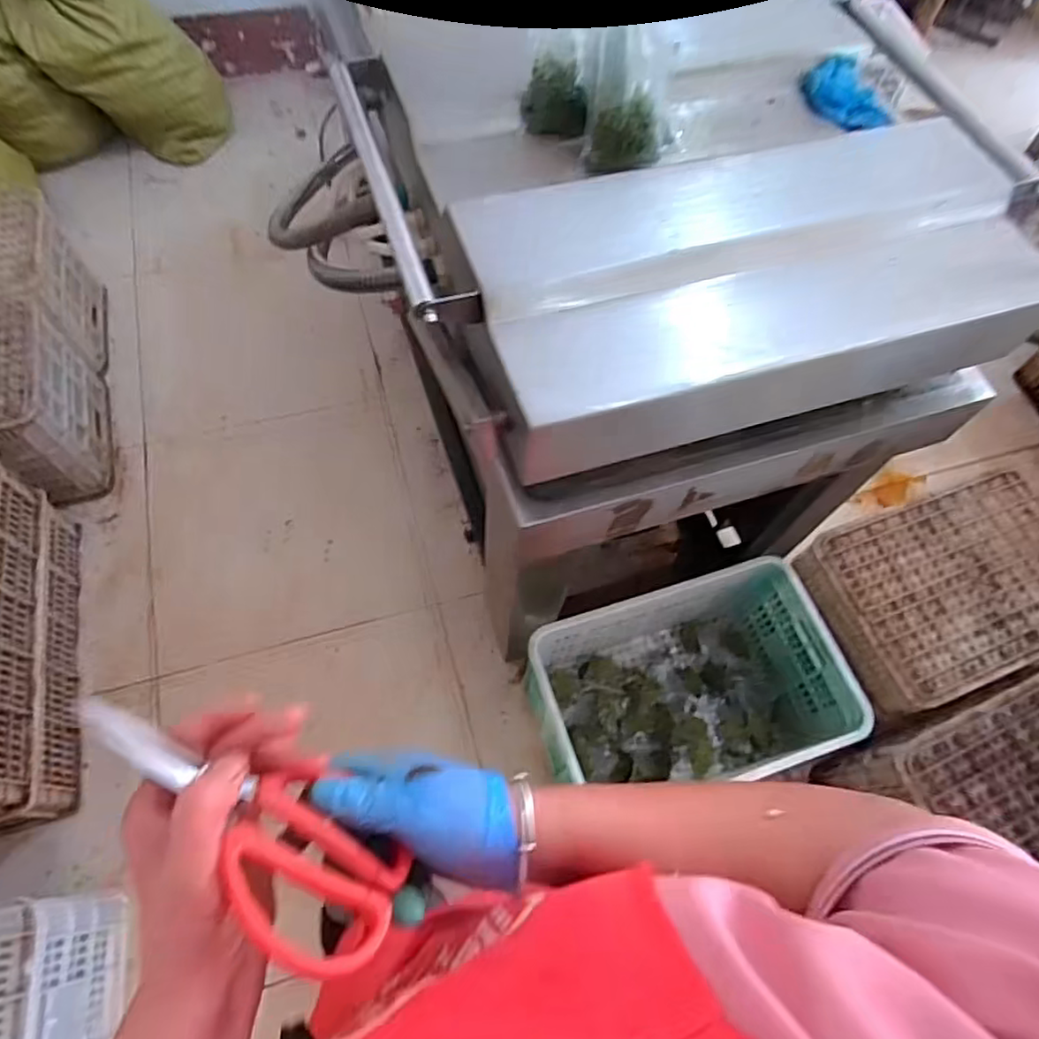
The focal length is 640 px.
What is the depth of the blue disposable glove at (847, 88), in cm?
79.8
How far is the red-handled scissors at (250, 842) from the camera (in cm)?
28.6
